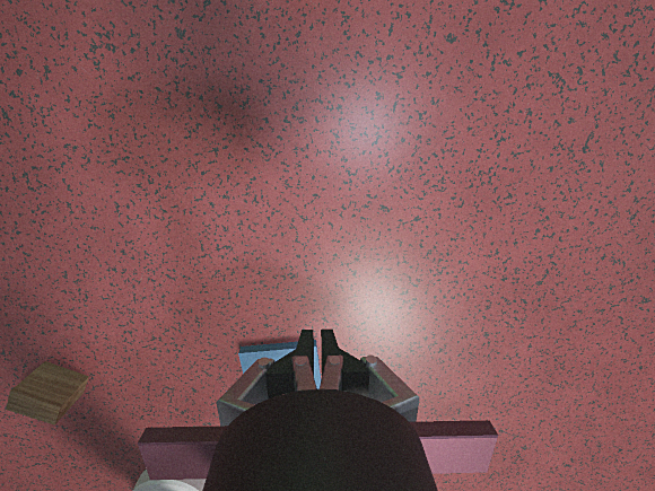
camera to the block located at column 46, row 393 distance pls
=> It's 265 mm away.
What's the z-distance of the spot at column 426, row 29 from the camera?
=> I'd estimate 200 mm.
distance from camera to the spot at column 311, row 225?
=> The spot at column 311, row 225 sits about 247 mm away.
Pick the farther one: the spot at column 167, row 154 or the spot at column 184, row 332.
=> Farther: the spot at column 184, row 332
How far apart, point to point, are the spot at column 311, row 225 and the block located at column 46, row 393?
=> I'd say 290 mm.
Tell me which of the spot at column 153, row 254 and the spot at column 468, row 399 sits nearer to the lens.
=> I'd say the spot at column 153, row 254.
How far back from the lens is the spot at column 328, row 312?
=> The depth is 279 mm.
